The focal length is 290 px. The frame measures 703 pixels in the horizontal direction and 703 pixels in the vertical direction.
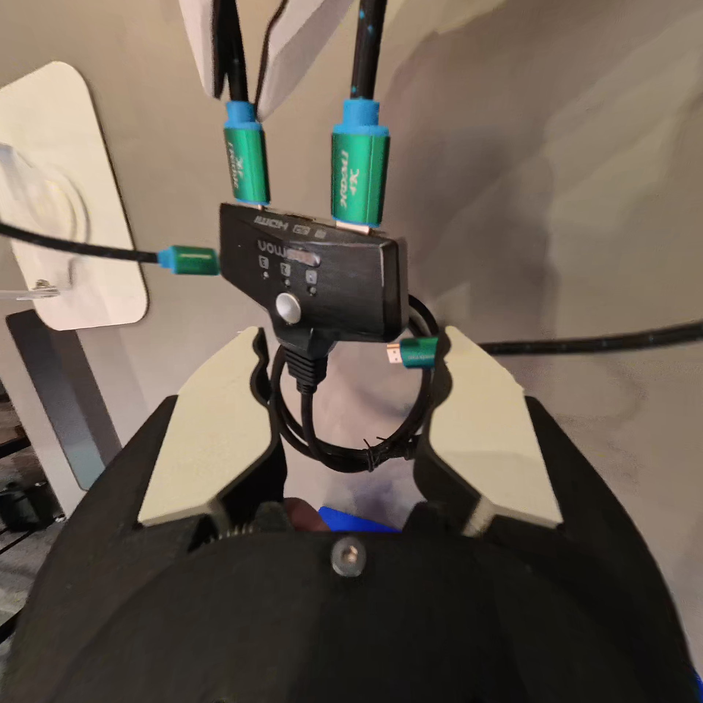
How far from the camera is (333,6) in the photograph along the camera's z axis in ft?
0.28

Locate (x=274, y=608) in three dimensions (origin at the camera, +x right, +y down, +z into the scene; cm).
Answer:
(-1.1, 3.8, 4.3)

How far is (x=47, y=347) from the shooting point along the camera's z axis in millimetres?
363

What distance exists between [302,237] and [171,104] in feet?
0.80

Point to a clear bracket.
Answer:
(57, 197)

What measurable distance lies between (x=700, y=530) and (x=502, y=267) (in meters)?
0.24

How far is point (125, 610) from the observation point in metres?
0.04

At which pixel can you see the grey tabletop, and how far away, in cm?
(532, 190), 18.9 cm

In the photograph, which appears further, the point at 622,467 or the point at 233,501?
the point at 622,467

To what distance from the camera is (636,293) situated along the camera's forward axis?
0.616 ft

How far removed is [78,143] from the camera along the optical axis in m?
0.27

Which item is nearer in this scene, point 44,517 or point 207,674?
point 207,674

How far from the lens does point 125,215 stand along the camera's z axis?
0.918 ft

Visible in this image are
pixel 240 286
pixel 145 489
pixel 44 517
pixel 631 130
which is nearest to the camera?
pixel 145 489

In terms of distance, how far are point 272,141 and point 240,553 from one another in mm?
267

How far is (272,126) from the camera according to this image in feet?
0.73

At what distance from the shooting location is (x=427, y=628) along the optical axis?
0.04 metres

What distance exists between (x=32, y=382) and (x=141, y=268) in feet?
0.87

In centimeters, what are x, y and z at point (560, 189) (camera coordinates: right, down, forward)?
(13.1, -10.2, 18.5)
